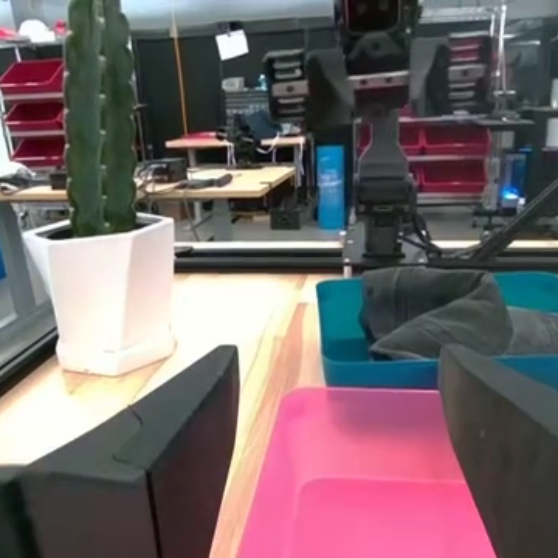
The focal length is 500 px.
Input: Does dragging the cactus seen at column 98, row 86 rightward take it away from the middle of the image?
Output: no
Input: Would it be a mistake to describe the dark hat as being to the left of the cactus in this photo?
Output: yes
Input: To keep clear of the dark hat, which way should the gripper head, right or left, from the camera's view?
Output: left
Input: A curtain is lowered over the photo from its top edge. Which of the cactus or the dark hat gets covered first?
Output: the cactus
